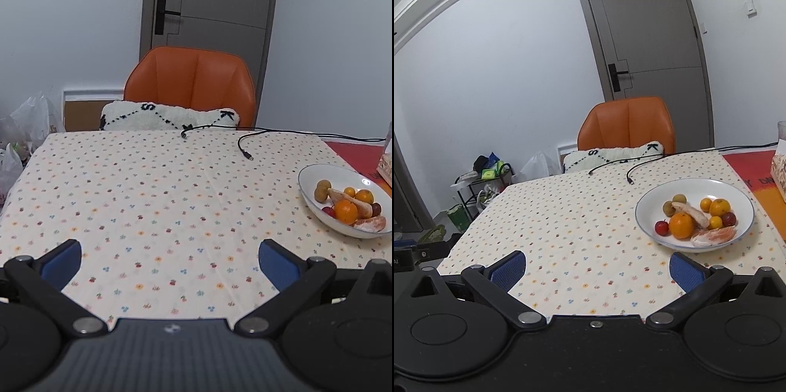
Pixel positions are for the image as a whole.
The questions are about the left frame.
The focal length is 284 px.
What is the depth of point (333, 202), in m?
0.427
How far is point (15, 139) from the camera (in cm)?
152.5
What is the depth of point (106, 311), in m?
0.259
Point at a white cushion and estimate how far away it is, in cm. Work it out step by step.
Pixel: (171, 117)
Endpoints: (101, 115), (239, 118)
Size in the image = sqrt((239 - 101)^2 + (118 - 115)^2) = 138 px
Physical size ≈ 48.0 cm
Distance = focal length * physical size / size in the image = 284 * 48.0 / 138 = 98.8 cm
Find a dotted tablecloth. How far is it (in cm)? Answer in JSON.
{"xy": [159, 195], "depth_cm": 44.4}
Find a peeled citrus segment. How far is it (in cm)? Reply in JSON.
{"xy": [371, 224], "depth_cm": 36.5}
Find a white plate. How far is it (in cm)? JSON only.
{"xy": [320, 174], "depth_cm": 49.0}
